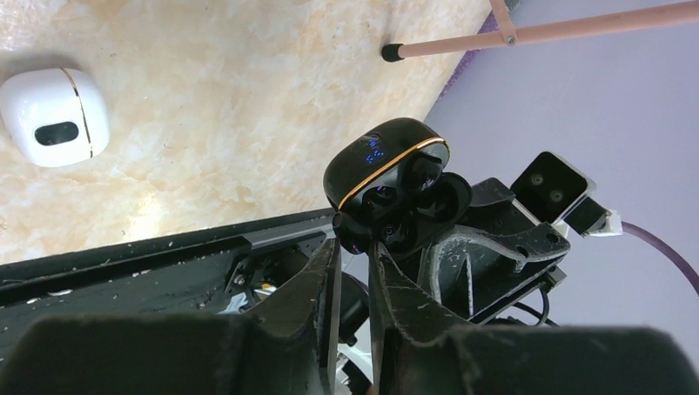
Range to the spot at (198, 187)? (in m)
Approximately 0.338 m
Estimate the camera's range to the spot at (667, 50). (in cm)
Approximately 56.2 cm
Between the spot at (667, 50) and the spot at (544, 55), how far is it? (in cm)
Approximately 16.8 cm
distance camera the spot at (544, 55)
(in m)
Approximately 0.645 m
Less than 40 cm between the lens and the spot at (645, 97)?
Nope
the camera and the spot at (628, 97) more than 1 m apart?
Nope
